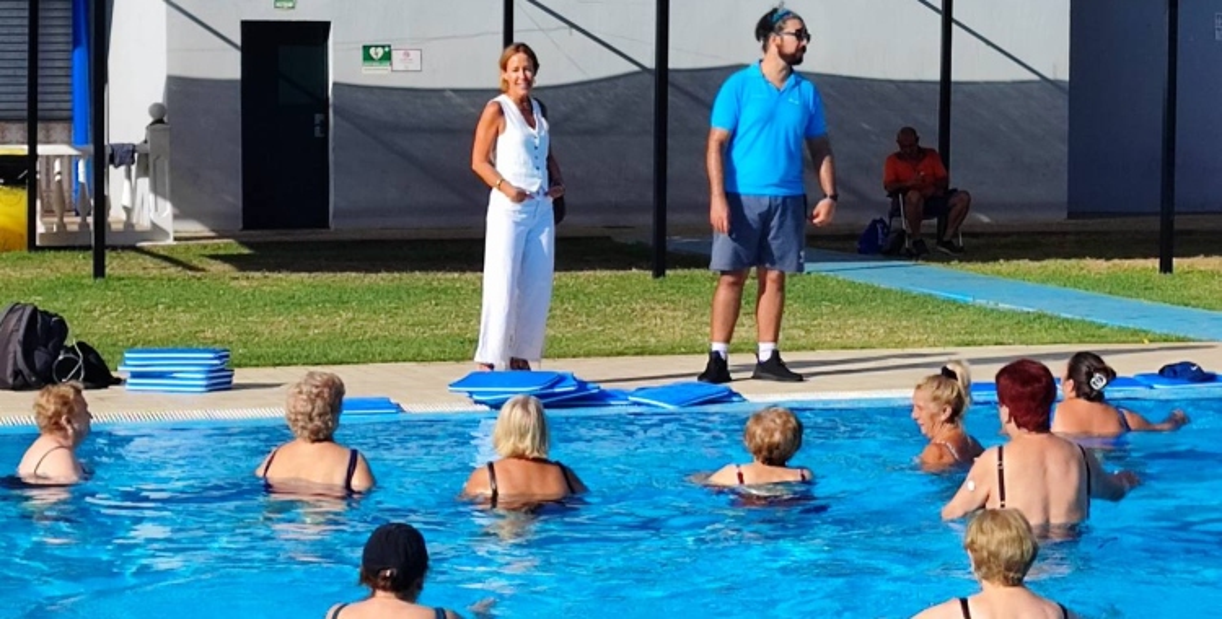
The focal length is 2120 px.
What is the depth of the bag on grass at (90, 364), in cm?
1082.8
